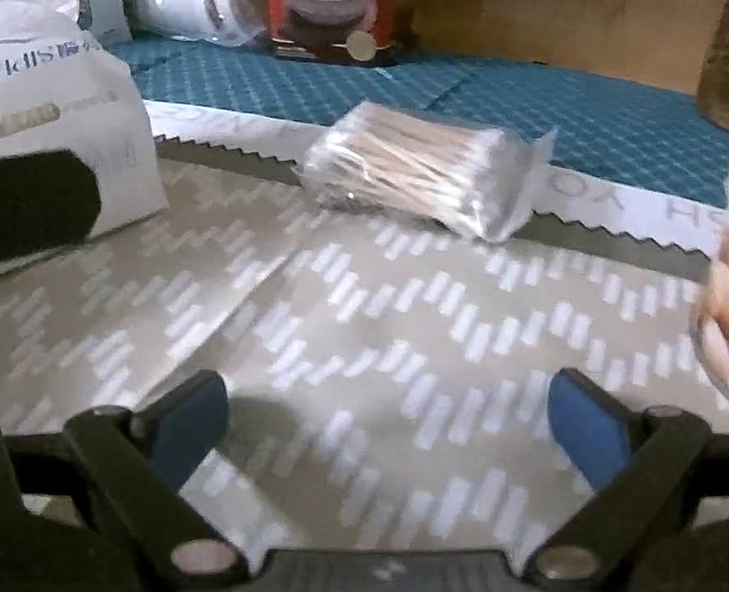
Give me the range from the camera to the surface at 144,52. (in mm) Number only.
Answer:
401
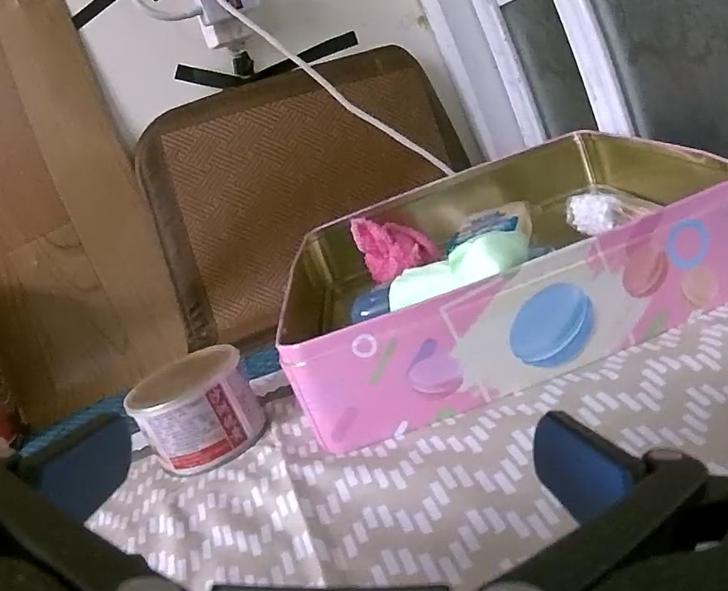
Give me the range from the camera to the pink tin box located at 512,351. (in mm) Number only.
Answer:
304
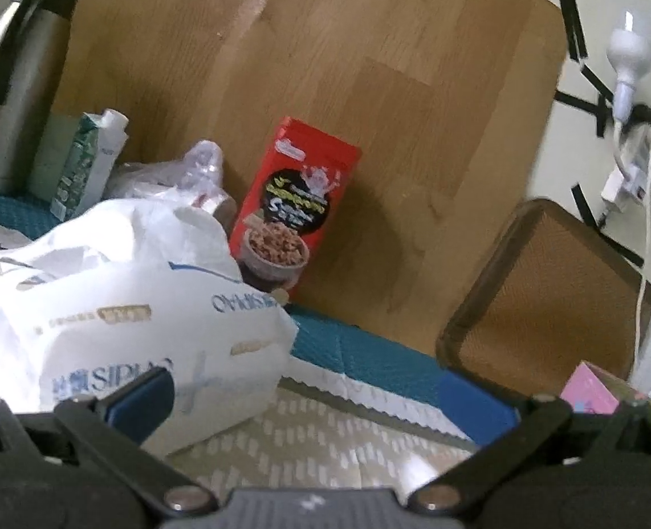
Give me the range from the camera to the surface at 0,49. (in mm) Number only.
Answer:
268
